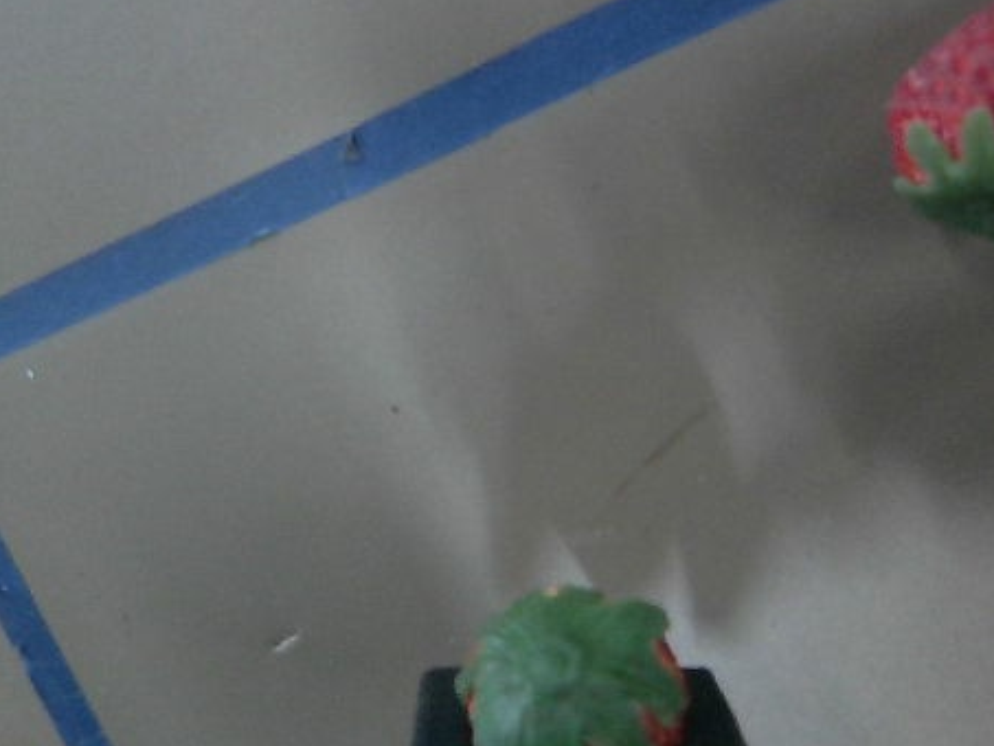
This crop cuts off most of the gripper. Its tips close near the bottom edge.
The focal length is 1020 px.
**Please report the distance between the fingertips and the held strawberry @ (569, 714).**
Around 4 centimetres, I'd say.

